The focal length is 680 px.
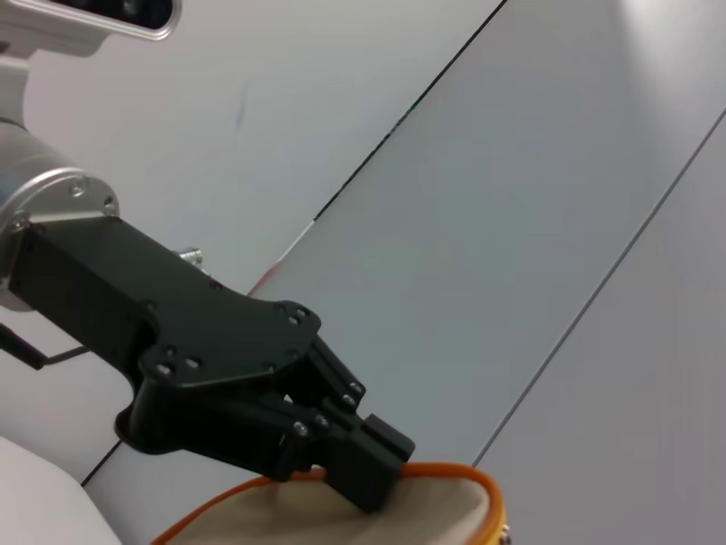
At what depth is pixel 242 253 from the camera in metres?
0.828

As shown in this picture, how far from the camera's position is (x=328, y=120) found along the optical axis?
2.746 feet

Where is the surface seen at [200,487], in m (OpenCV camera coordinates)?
(-0.176, 0.220, 0.713)

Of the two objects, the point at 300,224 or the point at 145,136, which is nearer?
the point at 145,136

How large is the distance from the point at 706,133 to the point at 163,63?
1.760ft

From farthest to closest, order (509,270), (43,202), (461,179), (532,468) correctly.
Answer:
(461,179)
(509,270)
(532,468)
(43,202)

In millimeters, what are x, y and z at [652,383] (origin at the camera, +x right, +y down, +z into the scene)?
(226, 87, 554)

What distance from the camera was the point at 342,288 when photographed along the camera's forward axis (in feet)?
2.547

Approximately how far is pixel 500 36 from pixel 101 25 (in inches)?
28.85

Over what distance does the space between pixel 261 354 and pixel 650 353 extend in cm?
44.3

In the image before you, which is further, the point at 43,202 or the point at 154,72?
the point at 154,72

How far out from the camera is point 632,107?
72.0cm

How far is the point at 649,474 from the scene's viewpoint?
518mm

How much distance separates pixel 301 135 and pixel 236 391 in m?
0.652

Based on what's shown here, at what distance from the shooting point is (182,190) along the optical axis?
29.90 inches

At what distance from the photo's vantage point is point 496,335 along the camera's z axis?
64.5 cm

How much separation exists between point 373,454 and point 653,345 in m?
0.432

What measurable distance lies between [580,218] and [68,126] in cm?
50.4

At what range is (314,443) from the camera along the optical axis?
0.209 meters

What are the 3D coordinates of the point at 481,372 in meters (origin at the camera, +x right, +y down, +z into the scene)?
(0.102, 0.091, 0.630)

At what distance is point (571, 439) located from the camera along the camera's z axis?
0.559 meters

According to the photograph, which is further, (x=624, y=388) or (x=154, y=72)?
(x=154, y=72)

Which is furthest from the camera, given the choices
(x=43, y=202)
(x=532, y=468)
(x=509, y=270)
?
(x=509, y=270)
